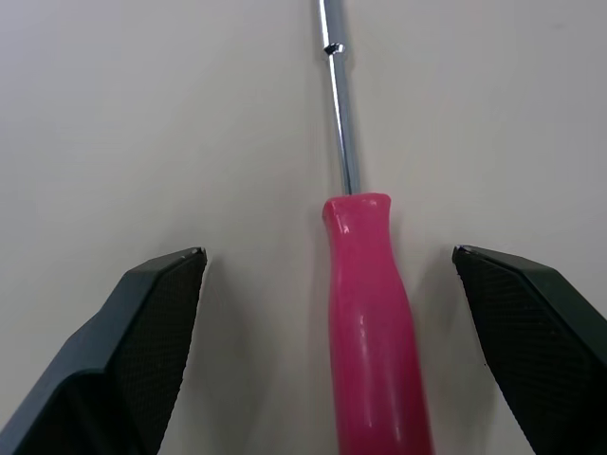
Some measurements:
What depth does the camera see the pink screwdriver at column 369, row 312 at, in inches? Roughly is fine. about 4 in
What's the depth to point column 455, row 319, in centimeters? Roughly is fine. about 10 cm
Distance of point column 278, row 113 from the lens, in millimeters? about 125 mm
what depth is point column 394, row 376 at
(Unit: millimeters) about 86 mm
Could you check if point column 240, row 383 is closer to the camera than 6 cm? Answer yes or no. no
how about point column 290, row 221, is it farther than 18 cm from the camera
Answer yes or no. no
